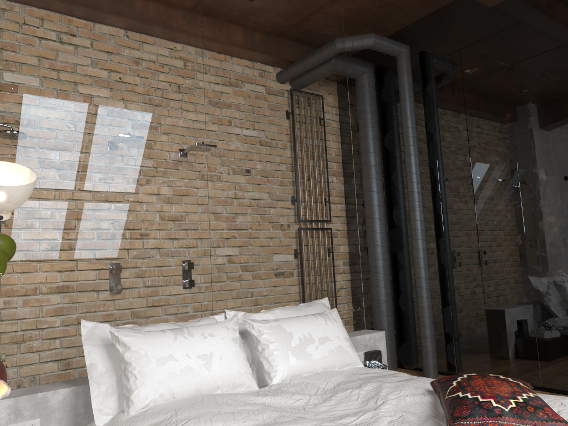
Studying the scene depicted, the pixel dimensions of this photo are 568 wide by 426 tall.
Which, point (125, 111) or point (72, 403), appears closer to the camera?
point (72, 403)

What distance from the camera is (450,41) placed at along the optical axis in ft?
14.8

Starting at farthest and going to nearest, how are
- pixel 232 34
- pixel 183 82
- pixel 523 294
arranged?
pixel 523 294 → pixel 232 34 → pixel 183 82

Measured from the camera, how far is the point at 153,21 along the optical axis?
3235 mm

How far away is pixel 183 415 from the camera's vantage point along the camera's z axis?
213cm

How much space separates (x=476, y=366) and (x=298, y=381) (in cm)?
223

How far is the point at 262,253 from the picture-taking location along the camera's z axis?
3.53m

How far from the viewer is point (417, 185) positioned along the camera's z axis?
14.8 feet

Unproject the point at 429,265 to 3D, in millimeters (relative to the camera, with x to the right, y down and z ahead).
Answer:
(1365, 493, 4630)

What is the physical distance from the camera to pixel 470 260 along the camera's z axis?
429 centimetres

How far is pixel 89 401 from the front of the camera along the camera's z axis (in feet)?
8.27

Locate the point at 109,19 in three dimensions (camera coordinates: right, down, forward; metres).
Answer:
(-1.08, -1.20, 3.05)

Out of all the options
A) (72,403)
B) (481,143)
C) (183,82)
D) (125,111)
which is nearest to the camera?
(72,403)

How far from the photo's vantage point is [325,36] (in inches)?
165

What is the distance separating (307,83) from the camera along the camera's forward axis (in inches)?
157

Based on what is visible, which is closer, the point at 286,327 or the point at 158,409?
the point at 158,409

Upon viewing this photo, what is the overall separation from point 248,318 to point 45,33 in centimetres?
205

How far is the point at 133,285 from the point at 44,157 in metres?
0.88

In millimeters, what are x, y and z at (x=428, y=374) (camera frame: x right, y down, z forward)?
(1270, 1416, 4323)

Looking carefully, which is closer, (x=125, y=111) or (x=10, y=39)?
(x=10, y=39)

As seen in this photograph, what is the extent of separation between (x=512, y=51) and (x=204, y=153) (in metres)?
2.67

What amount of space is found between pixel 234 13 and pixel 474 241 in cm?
273

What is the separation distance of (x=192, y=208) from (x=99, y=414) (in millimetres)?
1377
